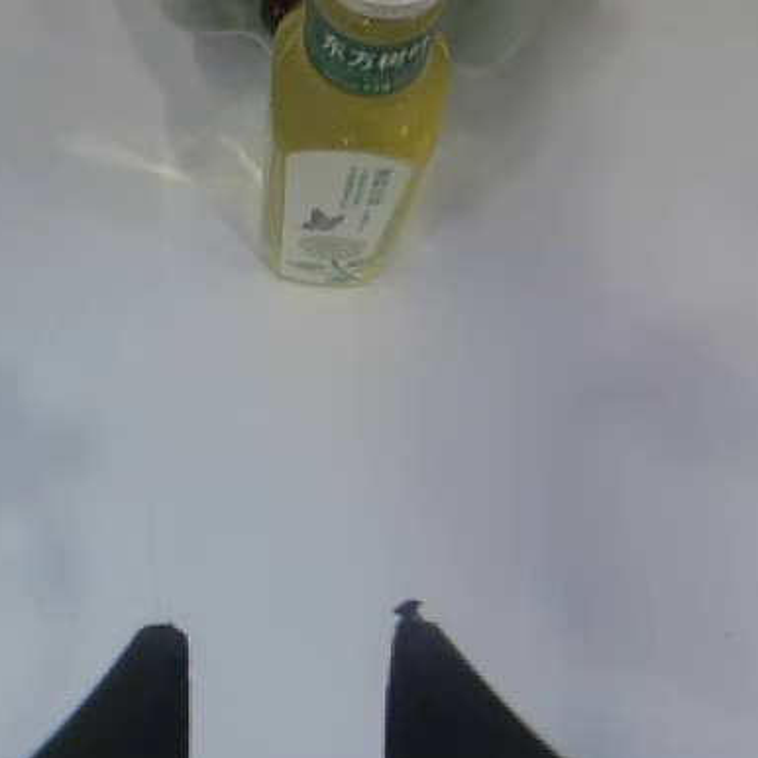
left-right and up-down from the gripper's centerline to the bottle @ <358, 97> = Right: 2.4 cm, up: 6.4 cm.
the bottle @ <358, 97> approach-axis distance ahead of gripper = 22.8 cm.
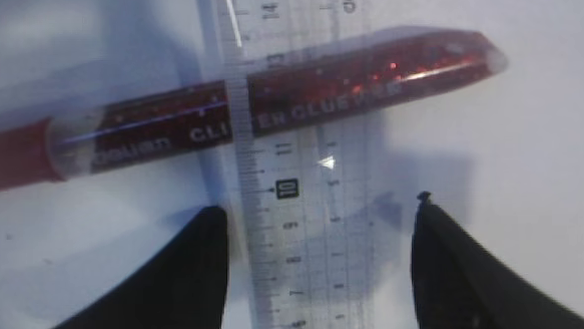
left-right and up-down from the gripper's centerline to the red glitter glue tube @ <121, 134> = Left: 4.1 cm, up: 3.3 cm.
